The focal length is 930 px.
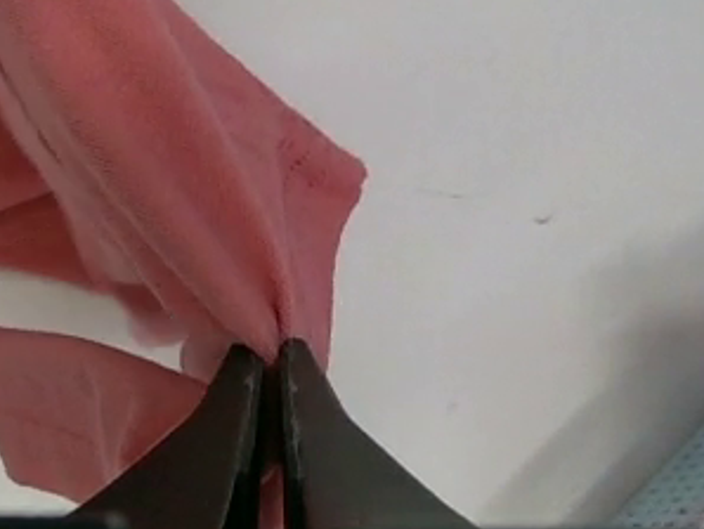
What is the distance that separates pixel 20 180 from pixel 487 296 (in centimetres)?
25.4

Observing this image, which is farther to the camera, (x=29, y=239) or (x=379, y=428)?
(x=379, y=428)

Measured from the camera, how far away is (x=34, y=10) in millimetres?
146

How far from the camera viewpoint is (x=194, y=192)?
0.14 meters

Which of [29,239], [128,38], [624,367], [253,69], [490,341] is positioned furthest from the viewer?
[624,367]

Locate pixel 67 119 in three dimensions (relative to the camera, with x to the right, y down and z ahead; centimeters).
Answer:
(-4.6, -2.4, 14.7)

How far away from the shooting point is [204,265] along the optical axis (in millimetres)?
143

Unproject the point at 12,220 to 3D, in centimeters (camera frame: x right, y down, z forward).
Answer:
(-14.0, -1.8, 37.1)

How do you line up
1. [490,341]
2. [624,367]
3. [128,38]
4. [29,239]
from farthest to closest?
[624,367], [490,341], [29,239], [128,38]

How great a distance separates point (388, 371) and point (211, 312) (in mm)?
328

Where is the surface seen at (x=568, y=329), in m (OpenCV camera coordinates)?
(0.120, 0.036, 0.528)

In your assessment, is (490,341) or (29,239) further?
(490,341)

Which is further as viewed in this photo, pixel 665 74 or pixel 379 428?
pixel 665 74

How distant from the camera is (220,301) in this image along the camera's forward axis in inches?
5.60

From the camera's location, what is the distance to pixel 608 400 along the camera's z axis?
0.54m

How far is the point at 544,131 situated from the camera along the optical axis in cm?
53.0

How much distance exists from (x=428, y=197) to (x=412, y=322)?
66 millimetres

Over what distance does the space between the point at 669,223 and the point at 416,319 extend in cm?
19.3

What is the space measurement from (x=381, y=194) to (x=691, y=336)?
0.23 meters

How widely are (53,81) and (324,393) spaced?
0.229 feet

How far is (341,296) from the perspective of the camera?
45.7 centimetres

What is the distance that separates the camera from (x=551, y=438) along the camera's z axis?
516 millimetres

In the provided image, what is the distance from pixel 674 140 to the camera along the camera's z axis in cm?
58.0
